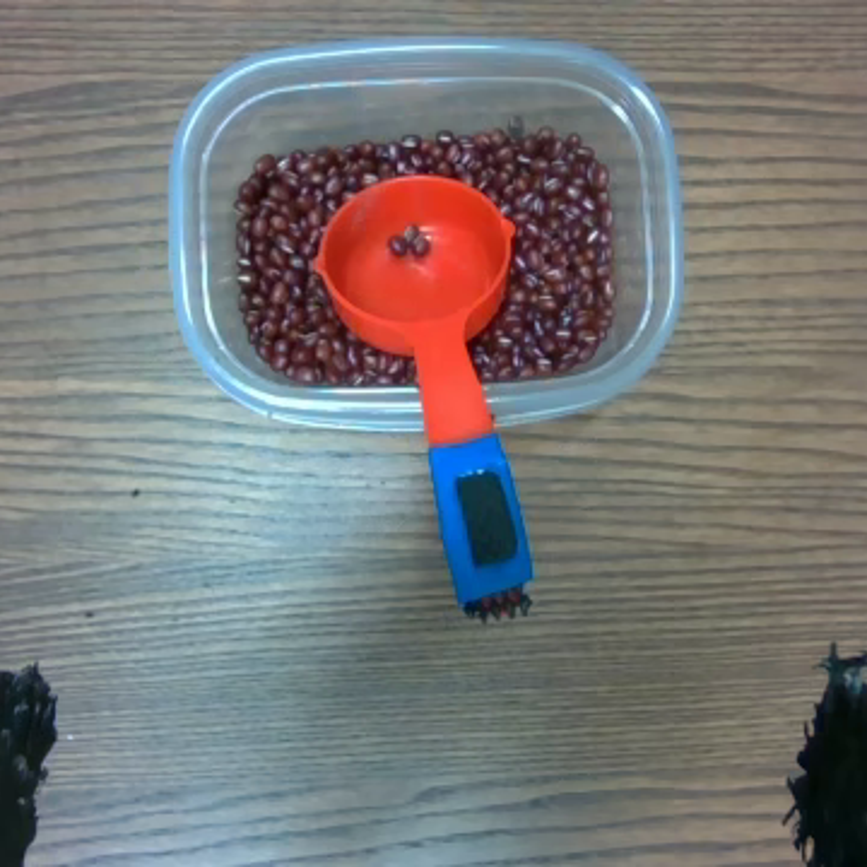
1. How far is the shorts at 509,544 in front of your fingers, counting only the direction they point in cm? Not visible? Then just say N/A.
N/A
2. Report the tub at 215,145's offset above or below the gripper's aim line in the end effector's frame. Report lengths in cm. Not visible? Then just say N/A.
Up by 5.1 cm
